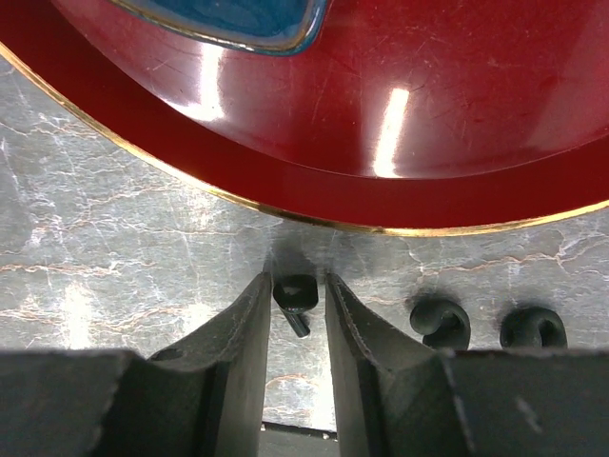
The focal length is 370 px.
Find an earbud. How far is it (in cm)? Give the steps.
Position in the image: (293, 294)
Edges: (279, 306), (315, 306)
Size in pixels = 315 - 279 = 36 px
True size ≈ 1.4 cm
Distance from the camera = focal length * true size / size in pixels = 370 * 1.4 / 36 = 14.4 cm
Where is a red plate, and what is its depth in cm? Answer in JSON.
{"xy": [428, 143], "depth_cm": 12.3}
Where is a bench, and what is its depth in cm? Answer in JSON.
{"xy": [115, 239], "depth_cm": 14.8}
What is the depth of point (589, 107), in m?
0.118
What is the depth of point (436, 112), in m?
0.120
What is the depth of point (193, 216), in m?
0.142
